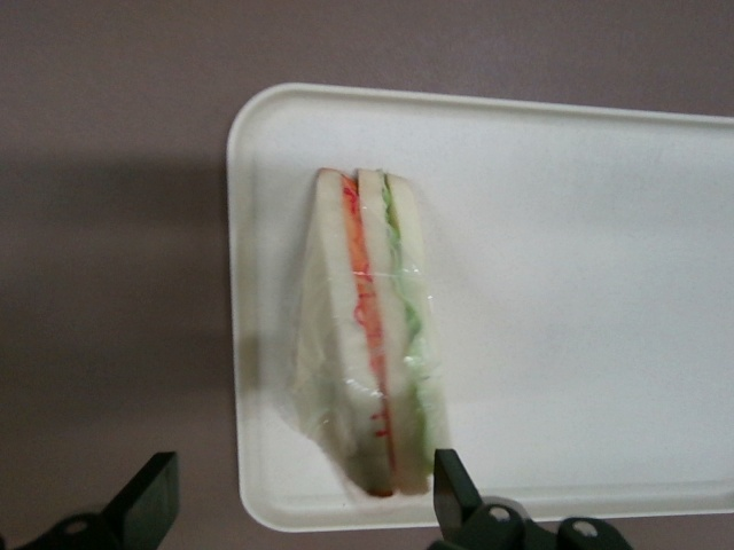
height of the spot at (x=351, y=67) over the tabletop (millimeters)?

About 0 mm

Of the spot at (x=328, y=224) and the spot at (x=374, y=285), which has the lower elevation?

The spot at (x=328, y=224)

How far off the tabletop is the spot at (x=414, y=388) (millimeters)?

About 89 mm

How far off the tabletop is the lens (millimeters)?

About 241 mm

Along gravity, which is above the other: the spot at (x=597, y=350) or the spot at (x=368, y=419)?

The spot at (x=368, y=419)

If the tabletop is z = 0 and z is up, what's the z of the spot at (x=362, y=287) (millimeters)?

About 56 mm

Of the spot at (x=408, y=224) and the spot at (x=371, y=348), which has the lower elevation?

The spot at (x=408, y=224)

